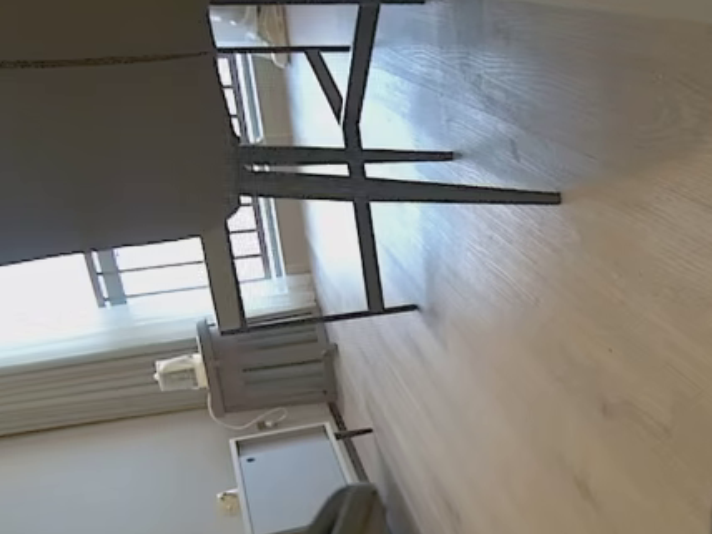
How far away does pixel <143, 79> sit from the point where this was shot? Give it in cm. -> 96.2 centimeters
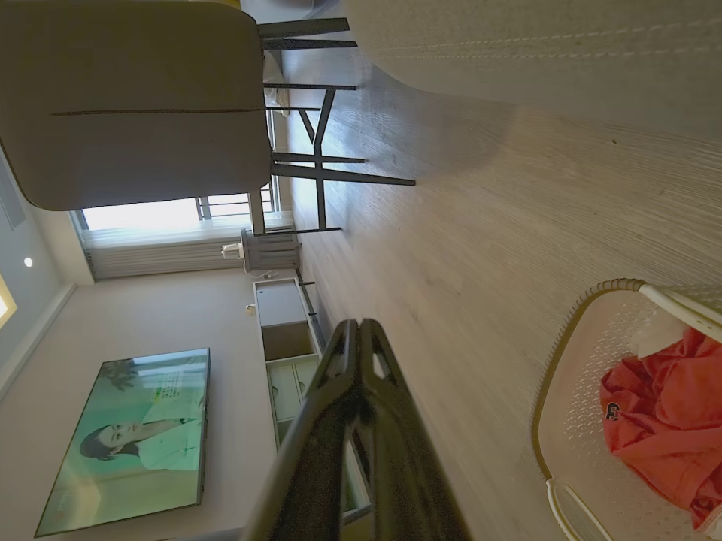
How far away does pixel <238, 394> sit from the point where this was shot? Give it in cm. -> 250.4 centimeters
